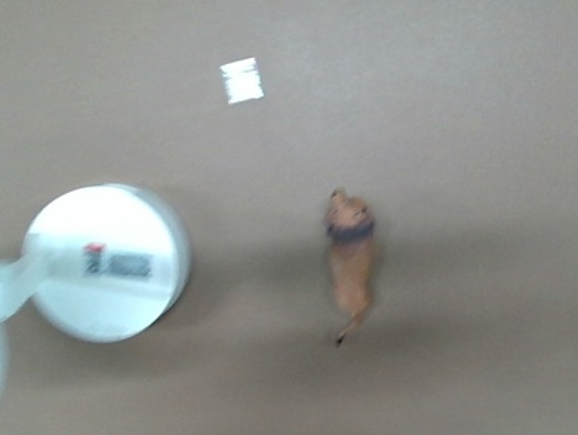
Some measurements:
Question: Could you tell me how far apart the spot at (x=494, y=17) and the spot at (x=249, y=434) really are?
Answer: My estimate is 38.2 cm.

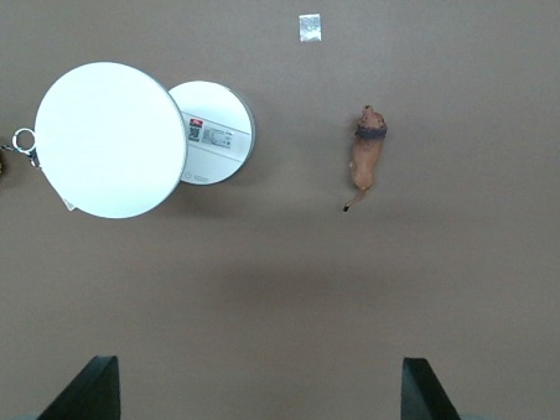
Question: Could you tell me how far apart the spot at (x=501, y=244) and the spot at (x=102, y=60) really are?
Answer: My estimate is 52.9 cm.

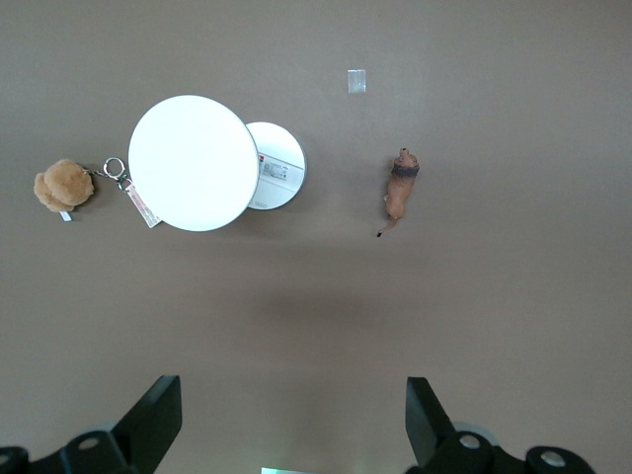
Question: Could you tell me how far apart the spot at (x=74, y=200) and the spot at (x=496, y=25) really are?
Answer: My estimate is 62.6 cm.

